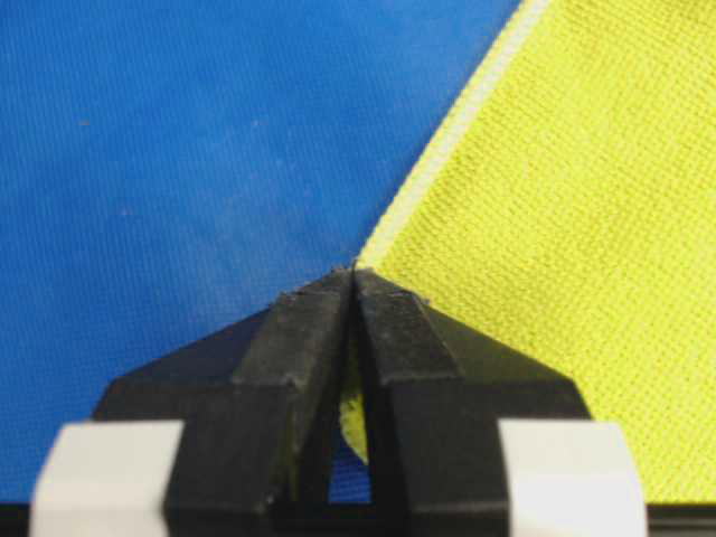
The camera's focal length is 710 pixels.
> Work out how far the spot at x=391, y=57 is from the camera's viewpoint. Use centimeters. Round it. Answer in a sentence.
Seen from the camera, the spot at x=391, y=57 lies at a depth of 17 centimeters.
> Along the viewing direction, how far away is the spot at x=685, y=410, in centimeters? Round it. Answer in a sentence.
Looking through the camera, the spot at x=685, y=410 is about 16 centimeters away.
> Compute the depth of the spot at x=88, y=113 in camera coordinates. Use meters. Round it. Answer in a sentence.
In this image, the depth of the spot at x=88, y=113 is roughly 0.18 meters.
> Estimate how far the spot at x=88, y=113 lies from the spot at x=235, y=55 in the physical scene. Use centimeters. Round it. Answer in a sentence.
In the real scene, the spot at x=235, y=55 and the spot at x=88, y=113 are separated by 4 centimeters, point to point.
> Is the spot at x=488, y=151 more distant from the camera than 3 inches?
yes
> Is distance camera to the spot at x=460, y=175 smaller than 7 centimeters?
no
